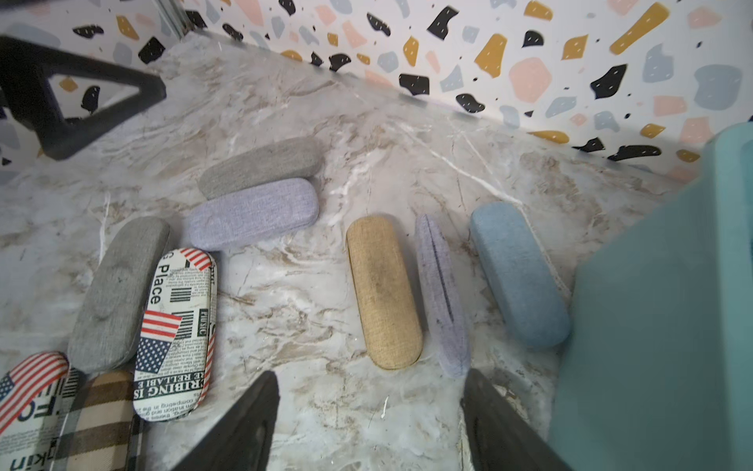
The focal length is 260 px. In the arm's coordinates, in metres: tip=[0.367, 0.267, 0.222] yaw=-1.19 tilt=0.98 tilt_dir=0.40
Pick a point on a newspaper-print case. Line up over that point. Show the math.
Newspaper-print case: pixel (176, 342)
Going straight down, the gripper lands at: (377, 391)
Error right in the image ≈ -0.202 m
Error up in the image ≈ 0.039 m
Image right, in the arm's axes = (cos(yaw), sin(yaw)) = (cos(-1.19), sin(-1.19)) = (0.372, -0.928)
Image up, in the arm's axes = (-sin(yaw), cos(yaw)) = (0.928, 0.372)
Move = error right × image right + error up × image up = -0.202 × (0.372, -0.928) + 0.039 × (0.928, 0.372) = (-0.039, 0.202) m
Target = tip + move = (0.367, 0.267) + (-0.039, 0.202) = (0.328, 0.469) m
Length of the move = √((-0.039)² + 0.202²) = 0.206 m
Lined up before the move (within 0.02 m)? 0.206 ≥ 0.02, so no
